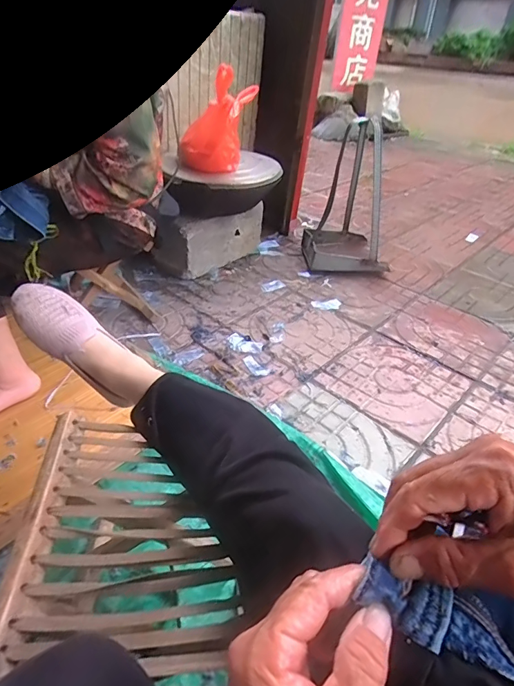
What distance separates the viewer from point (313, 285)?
4.791 ft

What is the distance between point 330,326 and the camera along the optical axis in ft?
4.11

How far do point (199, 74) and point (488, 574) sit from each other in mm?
1495

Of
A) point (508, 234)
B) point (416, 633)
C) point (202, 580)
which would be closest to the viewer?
point (416, 633)

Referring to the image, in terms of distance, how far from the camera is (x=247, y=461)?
0.40 m

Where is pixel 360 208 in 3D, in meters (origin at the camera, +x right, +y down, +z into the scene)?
(0.497, -0.646, 2.029)

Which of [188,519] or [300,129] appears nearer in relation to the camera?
[188,519]

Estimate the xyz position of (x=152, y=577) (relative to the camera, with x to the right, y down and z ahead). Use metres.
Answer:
(-0.097, 0.217, 0.391)

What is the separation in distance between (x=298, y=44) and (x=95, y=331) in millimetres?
1267

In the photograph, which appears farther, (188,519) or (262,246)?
(262,246)

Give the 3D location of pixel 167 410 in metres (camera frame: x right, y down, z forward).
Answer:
(-0.103, 0.077, 0.484)

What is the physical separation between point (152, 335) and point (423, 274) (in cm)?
101.0

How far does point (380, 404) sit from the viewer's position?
1.00 metres

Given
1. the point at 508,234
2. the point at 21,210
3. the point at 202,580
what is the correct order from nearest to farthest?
the point at 202,580
the point at 21,210
the point at 508,234

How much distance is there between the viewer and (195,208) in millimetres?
1242

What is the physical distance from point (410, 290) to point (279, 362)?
0.64 meters

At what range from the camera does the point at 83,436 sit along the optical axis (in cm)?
50.0

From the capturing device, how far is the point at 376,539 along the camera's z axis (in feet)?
0.71

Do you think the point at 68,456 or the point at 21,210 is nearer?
the point at 68,456

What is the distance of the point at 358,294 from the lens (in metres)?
1.41

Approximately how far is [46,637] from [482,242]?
6.413 ft

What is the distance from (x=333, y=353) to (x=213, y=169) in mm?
601

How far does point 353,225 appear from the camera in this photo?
1.88m
